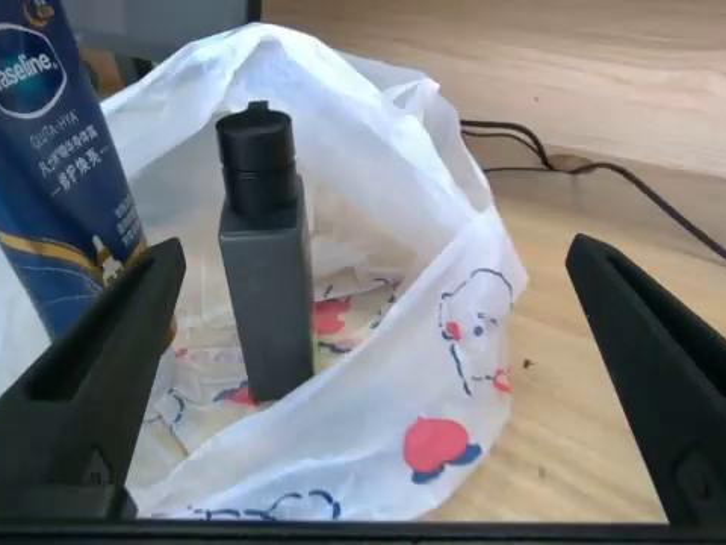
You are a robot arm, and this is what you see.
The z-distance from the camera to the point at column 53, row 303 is 18 cm.
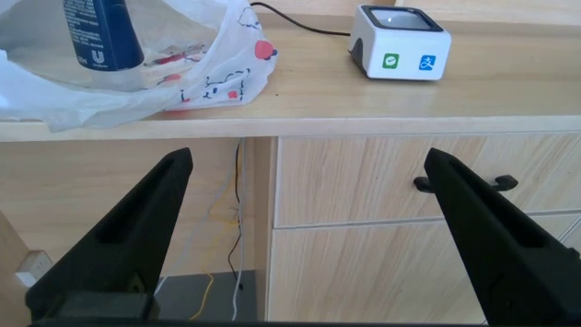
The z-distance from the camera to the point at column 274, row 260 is 42 cm.
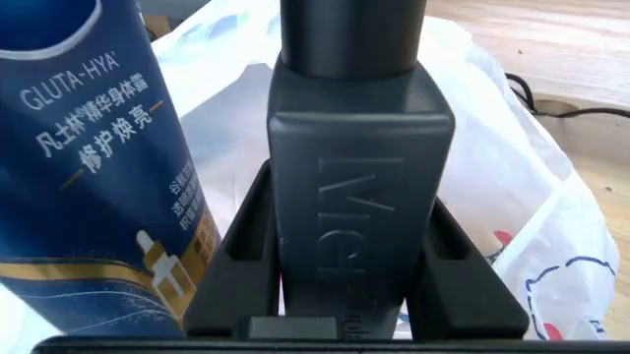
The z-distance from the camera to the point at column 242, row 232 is 9 cm.
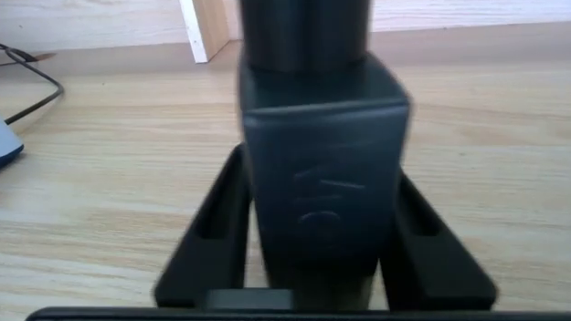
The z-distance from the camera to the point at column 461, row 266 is 7 cm.
